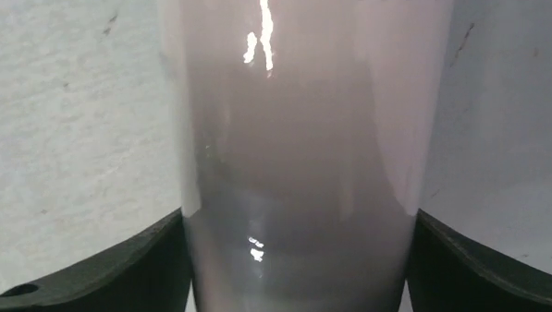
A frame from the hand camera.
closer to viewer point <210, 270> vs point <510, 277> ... point <510, 277>
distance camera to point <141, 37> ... 128 mm
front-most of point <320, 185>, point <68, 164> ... point <320, 185>
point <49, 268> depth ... 164 mm
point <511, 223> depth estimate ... 161 mm
